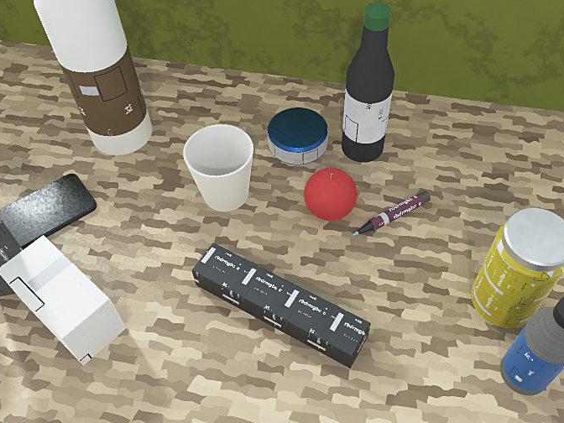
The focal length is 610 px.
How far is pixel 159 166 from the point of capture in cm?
85.9

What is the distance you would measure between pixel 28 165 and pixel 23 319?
0.24 metres

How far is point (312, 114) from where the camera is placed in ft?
2.82

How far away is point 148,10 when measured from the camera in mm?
964

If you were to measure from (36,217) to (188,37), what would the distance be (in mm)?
387

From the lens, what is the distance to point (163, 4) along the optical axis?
3.112ft

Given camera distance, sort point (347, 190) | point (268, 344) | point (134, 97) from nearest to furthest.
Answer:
point (268, 344)
point (347, 190)
point (134, 97)

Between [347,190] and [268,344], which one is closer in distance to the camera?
[268,344]

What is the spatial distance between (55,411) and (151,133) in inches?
16.05

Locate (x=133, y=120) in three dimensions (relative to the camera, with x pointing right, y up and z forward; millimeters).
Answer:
(-204, 125, 836)

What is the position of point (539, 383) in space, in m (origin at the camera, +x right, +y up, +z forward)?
(0.268, -0.180, 0.623)

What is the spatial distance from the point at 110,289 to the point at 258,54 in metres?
0.46

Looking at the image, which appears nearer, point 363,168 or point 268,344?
point 268,344

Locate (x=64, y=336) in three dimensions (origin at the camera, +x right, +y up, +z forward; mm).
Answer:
(-225, -130, 632)

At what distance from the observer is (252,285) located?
70.1 cm

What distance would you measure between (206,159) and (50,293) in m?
0.26

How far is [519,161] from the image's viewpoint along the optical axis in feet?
2.77

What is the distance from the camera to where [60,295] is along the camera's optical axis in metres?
0.66

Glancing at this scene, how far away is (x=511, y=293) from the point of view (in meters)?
0.63

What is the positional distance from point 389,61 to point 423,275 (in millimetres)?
265

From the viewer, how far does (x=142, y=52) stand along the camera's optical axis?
1.04 meters

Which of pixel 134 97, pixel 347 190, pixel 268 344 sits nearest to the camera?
pixel 268 344

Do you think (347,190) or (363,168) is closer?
(347,190)
